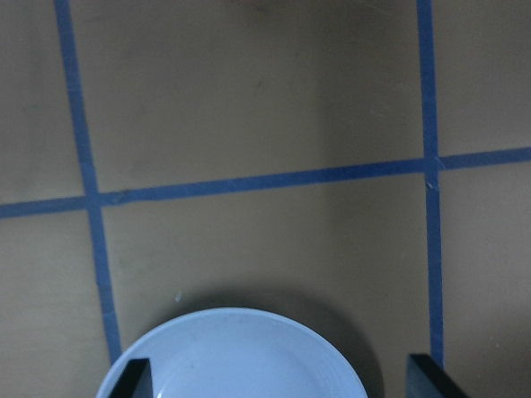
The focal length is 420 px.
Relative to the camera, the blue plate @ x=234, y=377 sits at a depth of 31 centimetres.
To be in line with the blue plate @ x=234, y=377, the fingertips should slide 2 centimetres to the left.
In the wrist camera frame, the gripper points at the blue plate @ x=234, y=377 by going down.
